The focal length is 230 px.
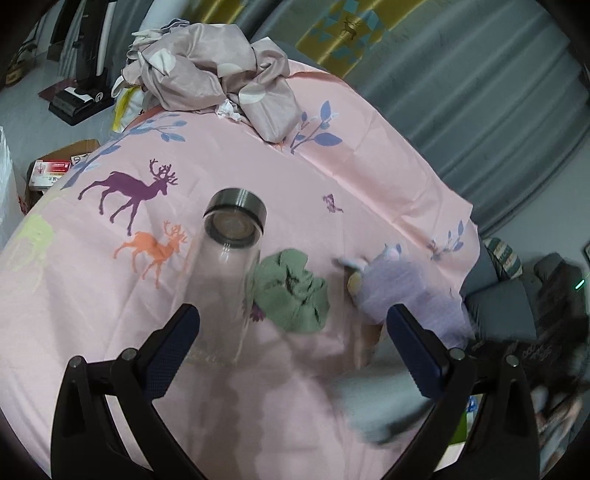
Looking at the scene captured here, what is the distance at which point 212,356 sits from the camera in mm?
172

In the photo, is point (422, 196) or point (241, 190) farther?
point (422, 196)

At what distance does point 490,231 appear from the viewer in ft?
3.749

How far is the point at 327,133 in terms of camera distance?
1.638ft

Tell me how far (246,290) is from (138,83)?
0.409 meters

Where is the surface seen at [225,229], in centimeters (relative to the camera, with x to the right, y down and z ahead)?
(-7.5, -1.3, 23.2)

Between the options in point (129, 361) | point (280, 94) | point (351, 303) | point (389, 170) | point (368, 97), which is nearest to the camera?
point (129, 361)

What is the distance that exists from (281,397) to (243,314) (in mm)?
94

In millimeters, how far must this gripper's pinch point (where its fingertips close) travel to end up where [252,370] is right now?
110

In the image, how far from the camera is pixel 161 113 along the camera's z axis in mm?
301

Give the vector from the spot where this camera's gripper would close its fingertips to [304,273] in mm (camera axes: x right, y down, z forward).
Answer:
(10, 1, 126)

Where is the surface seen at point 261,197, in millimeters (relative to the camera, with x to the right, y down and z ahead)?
(-50, -64, 328)

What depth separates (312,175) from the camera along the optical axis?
0.463 meters

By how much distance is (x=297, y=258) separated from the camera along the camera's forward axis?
25.6cm

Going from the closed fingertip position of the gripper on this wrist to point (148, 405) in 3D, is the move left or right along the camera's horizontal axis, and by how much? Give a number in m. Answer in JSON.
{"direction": "left", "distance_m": 0.041}

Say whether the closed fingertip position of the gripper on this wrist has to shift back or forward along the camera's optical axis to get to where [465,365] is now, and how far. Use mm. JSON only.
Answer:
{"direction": "back", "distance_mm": 76}

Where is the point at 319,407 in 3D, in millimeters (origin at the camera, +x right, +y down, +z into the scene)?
(26, 179, 195)

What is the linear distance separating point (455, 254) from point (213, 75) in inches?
34.63

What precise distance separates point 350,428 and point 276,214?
12.07 inches

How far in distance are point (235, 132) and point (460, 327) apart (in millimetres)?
443

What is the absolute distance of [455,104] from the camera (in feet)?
2.323

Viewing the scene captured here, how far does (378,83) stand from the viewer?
73.8 cm

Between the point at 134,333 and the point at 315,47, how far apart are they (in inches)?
39.11

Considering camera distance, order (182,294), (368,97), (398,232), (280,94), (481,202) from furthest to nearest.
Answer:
(481,202)
(368,97)
(398,232)
(280,94)
(182,294)

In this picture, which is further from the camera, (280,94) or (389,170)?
(389,170)

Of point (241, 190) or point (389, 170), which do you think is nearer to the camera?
point (241, 190)

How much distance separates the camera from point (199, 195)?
258 millimetres
